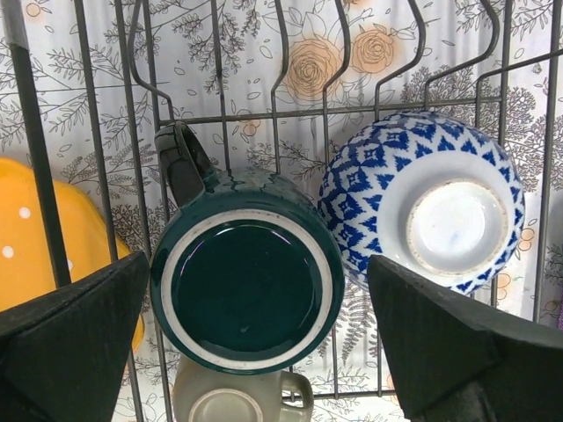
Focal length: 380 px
Input: Quick check: how far is the upturned dark teal mug at [246, 281] from the small greyish cup at [242, 400], in centimeters?
Output: My estimate is 8.4 cm.
Input: Estimate the distance that separates the blue patterned bowl at [423, 202] and pixel [68, 331]. Answer in centimeters.
Output: Somewhere around 15.4 cm.
Input: Check if the small greyish cup at [242, 400] is closer to camera than the upturned dark teal mug at [246, 281]. Reply YES or NO.
Output: NO
Input: From the camera, how far is the blue patterned bowl at [423, 202], in centimeters?
Output: The depth is 18.0 cm.
Input: Distance between pixel [200, 361] and pixel [43, 107] please
Answer in centimeters.
Output: 19.9 cm
Input: the depth at pixel [295, 71], in centimeters?
Output: Depth: 24.4 cm.
Input: Not the pixel distance, the real one: how far is pixel [145, 22] from pixel [259, 323], in centimeters?
Output: ~20.0 cm
